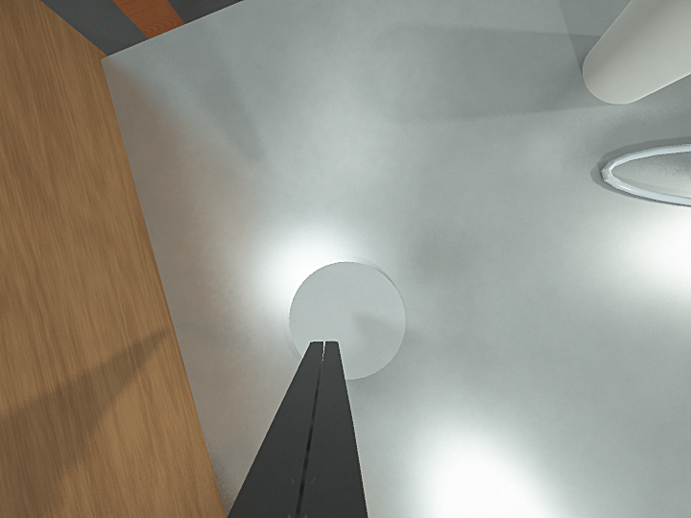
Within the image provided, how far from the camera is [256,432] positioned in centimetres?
20.9

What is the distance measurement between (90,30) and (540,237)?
215.6cm

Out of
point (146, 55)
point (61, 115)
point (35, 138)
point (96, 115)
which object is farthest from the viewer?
point (146, 55)

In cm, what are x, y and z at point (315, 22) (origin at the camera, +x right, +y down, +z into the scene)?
(-2.6, -20.2, 22.0)

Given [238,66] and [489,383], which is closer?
[489,383]

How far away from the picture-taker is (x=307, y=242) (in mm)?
212

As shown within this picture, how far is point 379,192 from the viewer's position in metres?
0.209

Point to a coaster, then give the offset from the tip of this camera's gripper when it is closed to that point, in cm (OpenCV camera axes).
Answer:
(349, 316), offset (1.4, 0.2, 7.4)

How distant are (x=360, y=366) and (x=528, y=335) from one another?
0.425 ft

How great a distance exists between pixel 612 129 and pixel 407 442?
287mm

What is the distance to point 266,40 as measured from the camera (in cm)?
22.3

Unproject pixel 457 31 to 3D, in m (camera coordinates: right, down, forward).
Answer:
(0.091, -0.185, 0.210)

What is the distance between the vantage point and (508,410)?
194 millimetres

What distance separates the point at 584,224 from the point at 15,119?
384mm

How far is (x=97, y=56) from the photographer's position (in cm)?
23.4

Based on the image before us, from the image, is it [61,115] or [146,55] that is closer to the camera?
[61,115]

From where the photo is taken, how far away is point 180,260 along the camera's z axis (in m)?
0.221

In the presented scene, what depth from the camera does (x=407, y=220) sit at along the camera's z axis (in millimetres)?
206
